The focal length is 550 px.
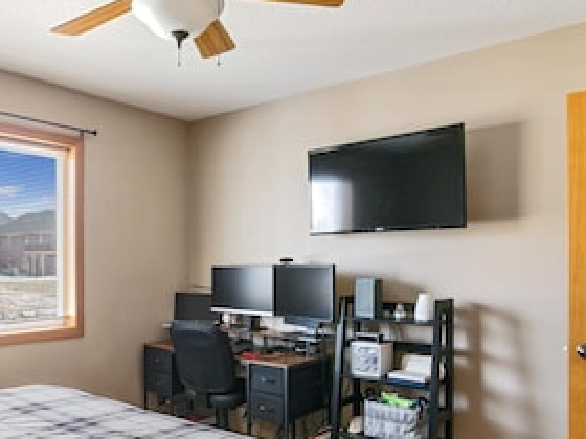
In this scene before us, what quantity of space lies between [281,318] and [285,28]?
1871 millimetres

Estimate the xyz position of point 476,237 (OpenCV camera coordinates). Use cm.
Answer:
(98, 13, 327)

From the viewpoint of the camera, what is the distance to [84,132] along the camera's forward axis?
371cm

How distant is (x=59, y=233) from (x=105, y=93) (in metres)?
1.01

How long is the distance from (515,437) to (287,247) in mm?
1820

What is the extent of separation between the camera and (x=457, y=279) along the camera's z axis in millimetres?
3300

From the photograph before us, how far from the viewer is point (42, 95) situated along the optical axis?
3.48 m

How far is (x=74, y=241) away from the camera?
3576 millimetres

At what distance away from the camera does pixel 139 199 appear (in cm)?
409

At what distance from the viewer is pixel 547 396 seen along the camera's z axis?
2.97 meters

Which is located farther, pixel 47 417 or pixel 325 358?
pixel 325 358

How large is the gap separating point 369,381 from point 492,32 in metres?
1.96

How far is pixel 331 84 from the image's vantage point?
12.7 feet

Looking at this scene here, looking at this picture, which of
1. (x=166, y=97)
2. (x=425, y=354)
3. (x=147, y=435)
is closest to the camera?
(x=147, y=435)

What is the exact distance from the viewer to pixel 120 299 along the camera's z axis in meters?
3.84

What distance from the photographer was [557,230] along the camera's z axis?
10.0 feet

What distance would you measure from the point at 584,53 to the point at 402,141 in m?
0.91

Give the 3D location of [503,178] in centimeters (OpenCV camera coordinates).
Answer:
(109, -19, 324)

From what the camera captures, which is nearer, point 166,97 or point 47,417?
point 47,417

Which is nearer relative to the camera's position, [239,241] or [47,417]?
[47,417]

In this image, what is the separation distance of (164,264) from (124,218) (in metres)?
0.52

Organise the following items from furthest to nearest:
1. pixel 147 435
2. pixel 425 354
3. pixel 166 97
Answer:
pixel 166 97, pixel 425 354, pixel 147 435

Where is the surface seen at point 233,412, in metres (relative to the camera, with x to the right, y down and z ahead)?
(-0.46, 1.48, 4.01)
